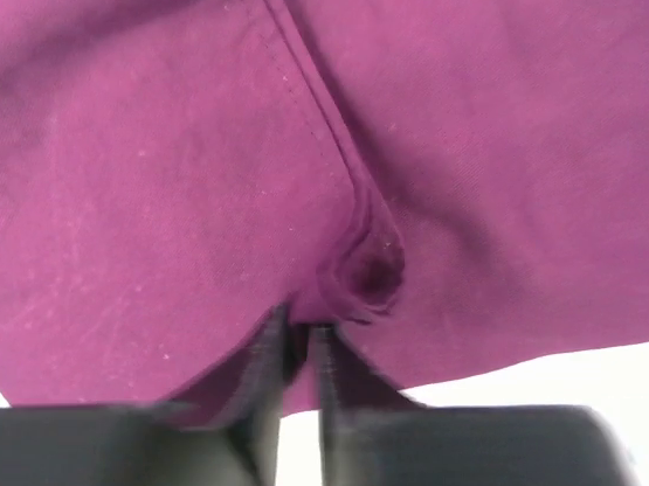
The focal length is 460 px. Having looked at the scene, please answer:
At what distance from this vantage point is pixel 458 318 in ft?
0.524

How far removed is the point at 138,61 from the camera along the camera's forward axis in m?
0.142

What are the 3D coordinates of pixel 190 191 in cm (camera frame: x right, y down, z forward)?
(-4.6, -1.8, 15.6)

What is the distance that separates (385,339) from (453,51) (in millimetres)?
99

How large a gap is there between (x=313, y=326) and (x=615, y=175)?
104 mm

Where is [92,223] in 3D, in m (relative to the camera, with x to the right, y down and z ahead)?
(-0.084, -0.007, 0.166)

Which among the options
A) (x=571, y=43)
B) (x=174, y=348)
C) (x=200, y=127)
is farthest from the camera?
(x=174, y=348)

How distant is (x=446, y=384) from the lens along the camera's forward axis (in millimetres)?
178

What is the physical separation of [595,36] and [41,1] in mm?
162

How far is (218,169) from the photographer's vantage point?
153 mm

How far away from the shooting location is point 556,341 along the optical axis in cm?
16.1

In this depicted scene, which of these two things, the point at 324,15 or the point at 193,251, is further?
the point at 193,251

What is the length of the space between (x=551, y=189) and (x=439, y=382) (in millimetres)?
83

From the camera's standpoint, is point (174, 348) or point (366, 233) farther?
point (174, 348)

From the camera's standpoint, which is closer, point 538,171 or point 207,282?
point 538,171

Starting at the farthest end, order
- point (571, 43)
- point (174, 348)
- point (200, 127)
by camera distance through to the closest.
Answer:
point (174, 348), point (200, 127), point (571, 43)

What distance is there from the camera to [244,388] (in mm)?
82

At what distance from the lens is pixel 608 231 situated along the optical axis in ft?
0.469

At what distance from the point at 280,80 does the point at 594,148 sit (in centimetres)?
9.9

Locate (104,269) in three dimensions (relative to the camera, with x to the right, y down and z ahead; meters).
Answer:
(-0.083, 0.010, 0.172)

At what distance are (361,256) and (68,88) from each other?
4.41 inches

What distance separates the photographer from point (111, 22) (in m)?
0.136

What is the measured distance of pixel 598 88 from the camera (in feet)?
0.433
